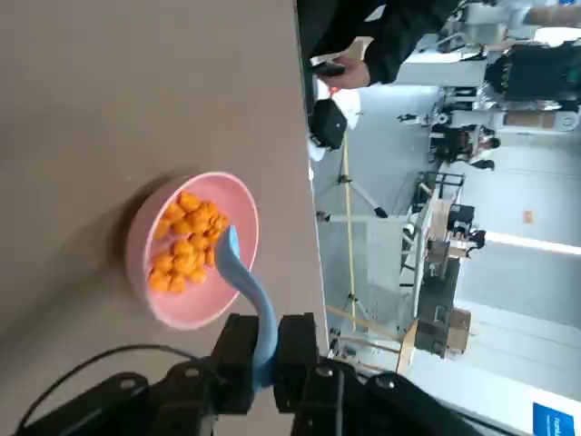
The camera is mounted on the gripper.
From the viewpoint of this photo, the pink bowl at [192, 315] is 12in away.
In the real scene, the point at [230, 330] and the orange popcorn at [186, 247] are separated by 8in, point to point.
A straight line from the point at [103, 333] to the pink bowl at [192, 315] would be 3in long.
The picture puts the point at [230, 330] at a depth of 5in.
